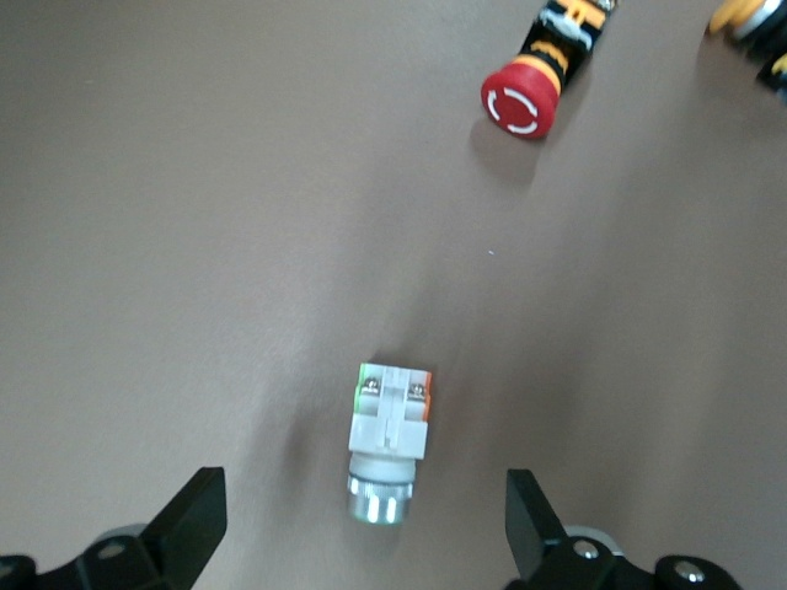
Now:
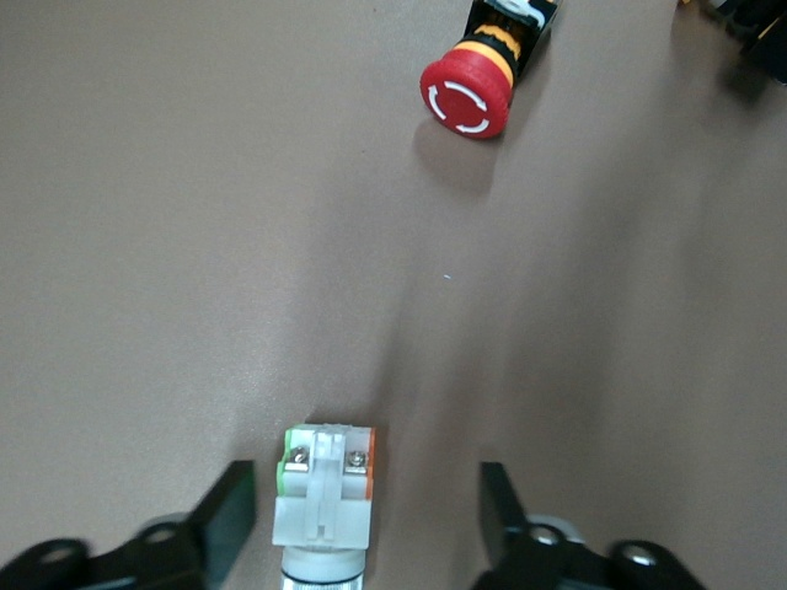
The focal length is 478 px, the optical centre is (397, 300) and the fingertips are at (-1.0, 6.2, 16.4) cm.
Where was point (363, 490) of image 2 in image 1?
[421, 414]
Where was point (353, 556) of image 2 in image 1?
[408, 466]
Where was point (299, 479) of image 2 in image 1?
[371, 401]
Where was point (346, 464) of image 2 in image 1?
[409, 392]
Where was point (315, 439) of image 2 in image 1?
[385, 371]
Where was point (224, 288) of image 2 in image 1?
[305, 248]
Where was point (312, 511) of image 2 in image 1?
[381, 427]
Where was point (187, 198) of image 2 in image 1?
[277, 171]
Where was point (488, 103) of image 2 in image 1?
[539, 110]
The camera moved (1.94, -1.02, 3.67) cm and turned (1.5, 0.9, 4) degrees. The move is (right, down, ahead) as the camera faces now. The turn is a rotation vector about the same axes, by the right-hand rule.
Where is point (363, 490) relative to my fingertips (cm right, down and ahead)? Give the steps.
In image 1: (421, 414)
Lens distortion: small
Corrected for the turn = (421, 414) rotated by (-1.5, -0.9, -4) degrees = (422, 425)
Parallax in y = 425 - 490 = -65 px
Pixels from centre = 425 - 300 = 125 px
Depth = (focal length * move down - pixels from centre * move ahead) / parallax = (478 * (-1.02) - 125 * 3.67) / (-65) = (-487.56 - 458.75) / (-65) = -946.31 / (-65) = 14.6 cm
Right of the camera = (x - centre x) * depth / focal length = (363 - 397) * 14.6 / 478 = -1.0 cm
Down from the camera = (y - centre y) * depth / focal length = (490 - 300) * 14.6 / 478 = 5.8 cm
From the fingertips = (right, down, depth) - fingertips = (-1.0, 5.8, 14.6) - (-1.0, 6.2, 16.4) = (0.0, -0.4, -1.8) cm
Between the fingers? yes
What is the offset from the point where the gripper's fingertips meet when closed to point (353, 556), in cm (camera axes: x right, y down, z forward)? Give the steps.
In image 1: (408, 466)
Lens distortion: small
Corrected for the turn = (408, 466) rotated by (-1.5, -0.9, -4) degrees = (413, 479)
Parallax in y = 479 - 556 = -77 px
Pixels from centre = 479 - 300 = 179 px
Depth = (focal length * move down - pixels from centre * move ahead) / parallax = (478 * (-1.02) - 179 * 3.67) / (-77) = (-487.56 - 656.93) / (-77) = -1144.49 / (-77) = 14.9 cm
Right of the camera = (x - centre x) * depth / focal length = (353 - 397) * 14.9 / 478 = -1.4 cm
Down from the camera = (y - centre y) * depth / focal length = (556 - 300) * 14.9 / 478 = 8.0 cm
From the fingertips = (right, down, depth) - fingertips = (-1.4, 8.0, 14.9) - (-1.0, 6.2, 16.4) = (-0.4, 1.8, -1.5) cm
Between the fingers? maybe
